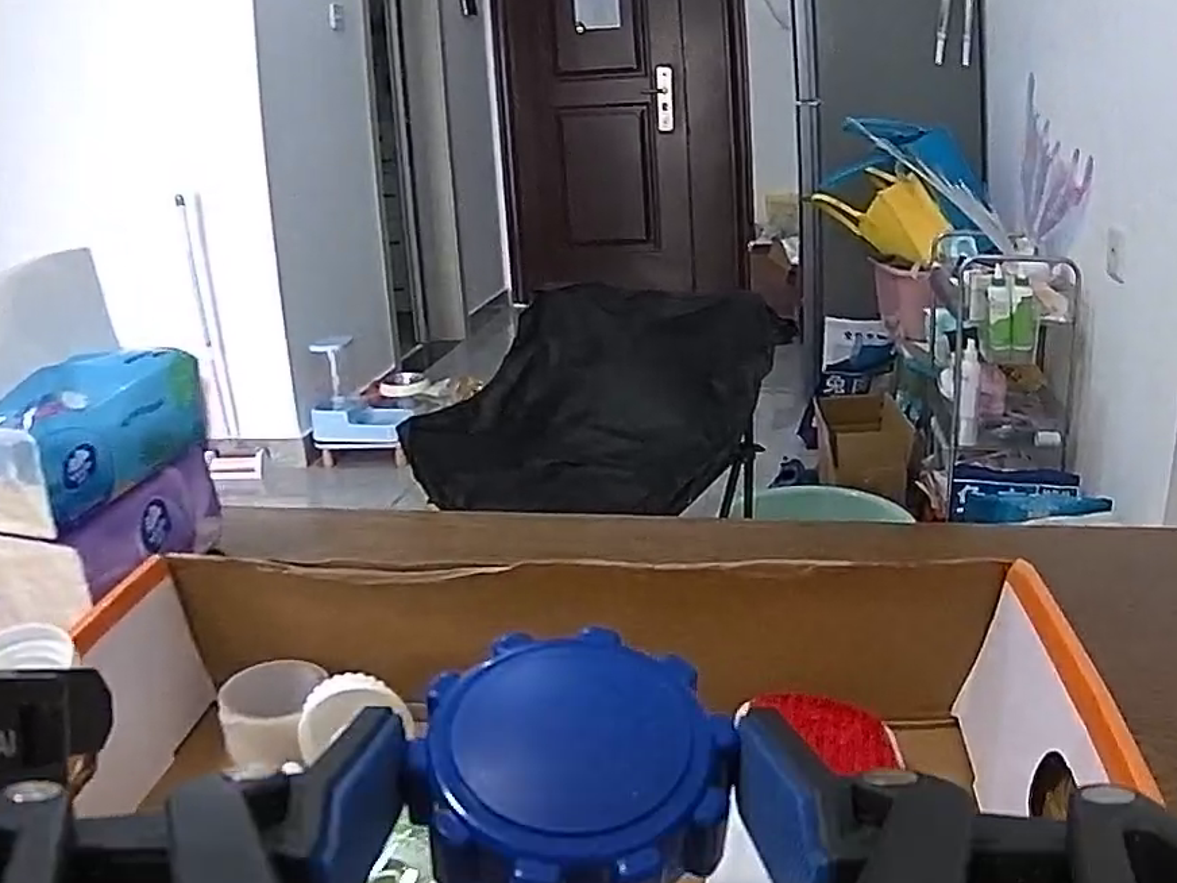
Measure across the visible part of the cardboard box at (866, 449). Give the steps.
Physical span ≈ 21.4 cm
Opposite edges: (820, 452), (915, 447)
Span in pixels = √((915 − 820)² + (452 − 447)²) = 95 px
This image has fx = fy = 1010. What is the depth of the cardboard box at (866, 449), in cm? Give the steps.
Distance = focal length × physical span / span in pixels = 1010 × 21.4 / 95 = 227.5 cm
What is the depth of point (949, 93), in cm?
260.6
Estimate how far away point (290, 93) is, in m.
2.726
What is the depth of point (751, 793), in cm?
12.4
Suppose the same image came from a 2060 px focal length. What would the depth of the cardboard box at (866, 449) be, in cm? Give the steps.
Distance = focal length × physical span / span in pixels = 2060 × 21.4 / 95 = 464.0 cm
